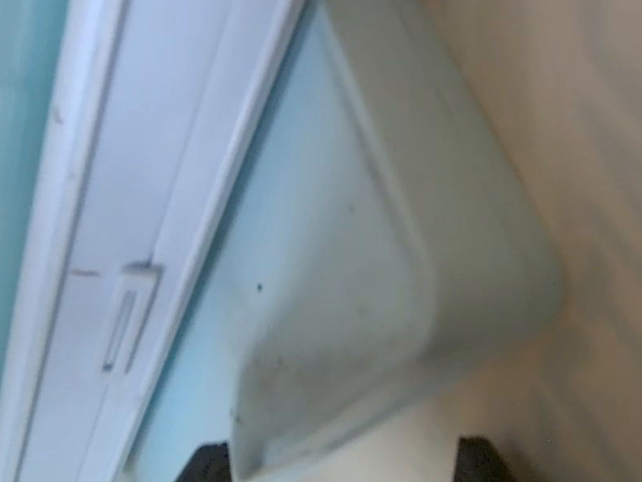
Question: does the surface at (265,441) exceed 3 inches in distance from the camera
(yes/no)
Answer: yes

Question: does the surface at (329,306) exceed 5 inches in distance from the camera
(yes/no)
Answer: no

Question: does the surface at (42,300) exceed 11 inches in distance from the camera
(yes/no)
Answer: no

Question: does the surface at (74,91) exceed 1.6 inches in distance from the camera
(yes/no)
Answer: yes

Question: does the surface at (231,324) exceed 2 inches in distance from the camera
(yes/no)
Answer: yes

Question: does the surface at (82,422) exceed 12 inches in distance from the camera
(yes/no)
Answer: no

